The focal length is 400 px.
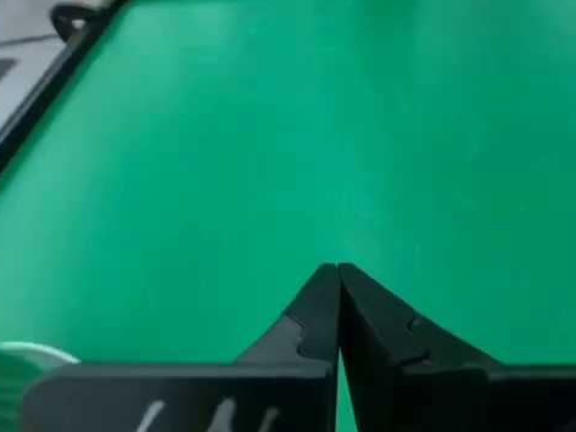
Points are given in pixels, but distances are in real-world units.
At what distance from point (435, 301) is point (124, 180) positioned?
265 mm

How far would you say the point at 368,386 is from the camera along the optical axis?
0.074 m

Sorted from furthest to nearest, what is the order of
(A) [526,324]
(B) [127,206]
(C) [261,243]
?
(B) [127,206] → (C) [261,243] → (A) [526,324]

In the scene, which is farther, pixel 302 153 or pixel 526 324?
pixel 302 153

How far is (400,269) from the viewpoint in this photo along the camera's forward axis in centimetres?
23.1

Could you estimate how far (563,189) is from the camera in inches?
9.29

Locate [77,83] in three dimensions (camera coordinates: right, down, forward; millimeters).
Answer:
(-247, -156, 469)

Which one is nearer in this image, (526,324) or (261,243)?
(526,324)

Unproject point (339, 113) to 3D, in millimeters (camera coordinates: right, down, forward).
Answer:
(43, -85, 328)

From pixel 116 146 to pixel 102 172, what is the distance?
0.032 m

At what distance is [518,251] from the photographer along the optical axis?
0.220 m

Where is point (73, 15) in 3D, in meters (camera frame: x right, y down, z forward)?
(-0.292, -0.274, 0.543)

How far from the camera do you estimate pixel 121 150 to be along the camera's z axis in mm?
369

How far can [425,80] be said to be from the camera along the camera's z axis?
12.93 inches

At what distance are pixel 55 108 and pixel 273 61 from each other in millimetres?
251

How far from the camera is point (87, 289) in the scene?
278 mm

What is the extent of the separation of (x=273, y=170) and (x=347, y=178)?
0.194 ft

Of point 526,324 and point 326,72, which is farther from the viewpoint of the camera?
point 326,72

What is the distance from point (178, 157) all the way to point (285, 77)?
0.129 meters

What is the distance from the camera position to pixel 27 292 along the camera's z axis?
289 mm

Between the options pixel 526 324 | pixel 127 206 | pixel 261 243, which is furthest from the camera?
pixel 127 206

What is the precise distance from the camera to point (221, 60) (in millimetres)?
425

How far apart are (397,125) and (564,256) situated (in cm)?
14.7
